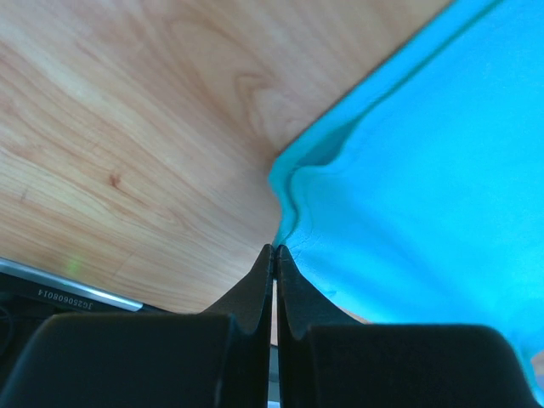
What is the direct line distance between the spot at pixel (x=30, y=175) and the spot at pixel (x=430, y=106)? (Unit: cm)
about 18.9 centimetres
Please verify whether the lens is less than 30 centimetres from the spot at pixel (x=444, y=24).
yes
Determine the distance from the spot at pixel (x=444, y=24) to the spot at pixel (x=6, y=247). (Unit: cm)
about 24.0 centimetres
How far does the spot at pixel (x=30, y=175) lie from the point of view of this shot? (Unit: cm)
about 15.0 centimetres
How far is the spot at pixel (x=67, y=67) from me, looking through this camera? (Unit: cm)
about 12.0 centimetres
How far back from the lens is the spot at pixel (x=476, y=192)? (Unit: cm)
about 20.6 centimetres
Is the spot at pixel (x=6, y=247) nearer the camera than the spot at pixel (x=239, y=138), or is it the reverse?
the spot at pixel (x=239, y=138)
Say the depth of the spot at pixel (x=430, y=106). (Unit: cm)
about 15.7 centimetres
